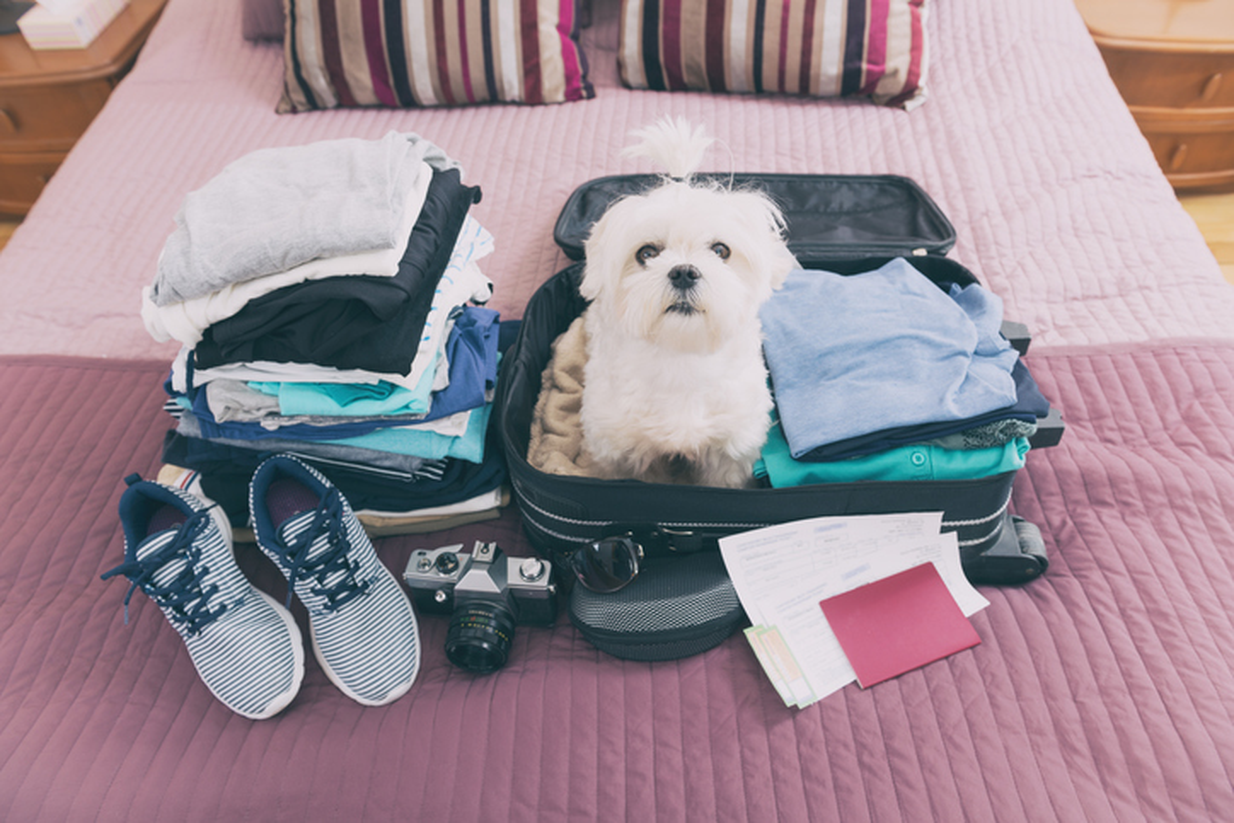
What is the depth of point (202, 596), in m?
0.82
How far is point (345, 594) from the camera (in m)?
0.83
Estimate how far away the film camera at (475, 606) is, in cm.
86.7
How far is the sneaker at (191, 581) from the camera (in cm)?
87.2
